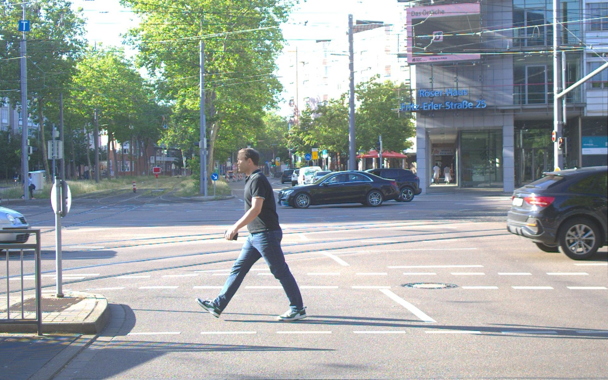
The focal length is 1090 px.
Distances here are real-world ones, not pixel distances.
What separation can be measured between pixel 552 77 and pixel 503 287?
60015 mm

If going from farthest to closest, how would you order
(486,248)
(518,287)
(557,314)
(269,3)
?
(269,3) → (486,248) → (518,287) → (557,314)

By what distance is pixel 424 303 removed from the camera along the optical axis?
12675 millimetres

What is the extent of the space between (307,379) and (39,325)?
3086mm

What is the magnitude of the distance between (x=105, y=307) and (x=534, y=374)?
16.5ft

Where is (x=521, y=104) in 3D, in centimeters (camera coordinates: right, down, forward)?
(1247, -461, 6167)

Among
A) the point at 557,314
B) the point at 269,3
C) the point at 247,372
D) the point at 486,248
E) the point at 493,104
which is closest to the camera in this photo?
the point at 247,372

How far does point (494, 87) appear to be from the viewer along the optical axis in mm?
63109

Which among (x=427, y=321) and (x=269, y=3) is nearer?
(x=427, y=321)

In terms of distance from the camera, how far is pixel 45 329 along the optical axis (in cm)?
1010

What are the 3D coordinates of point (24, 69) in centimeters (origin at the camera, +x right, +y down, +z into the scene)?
(-1784, -743, 6984)

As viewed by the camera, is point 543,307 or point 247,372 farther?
point 543,307

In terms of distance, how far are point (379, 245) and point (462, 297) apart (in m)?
8.94

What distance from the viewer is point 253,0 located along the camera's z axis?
69282 millimetres

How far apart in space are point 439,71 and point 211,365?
187 feet

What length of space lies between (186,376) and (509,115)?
2222 inches

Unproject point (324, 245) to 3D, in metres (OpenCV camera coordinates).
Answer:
(0.45, 1.20, 22.26)

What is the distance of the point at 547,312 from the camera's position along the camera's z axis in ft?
38.9

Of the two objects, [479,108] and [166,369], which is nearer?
[166,369]

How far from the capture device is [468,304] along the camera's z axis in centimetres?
1248

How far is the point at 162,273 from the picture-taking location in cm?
1683

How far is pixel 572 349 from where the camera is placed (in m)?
9.48

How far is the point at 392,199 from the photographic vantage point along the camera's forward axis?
1775 inches
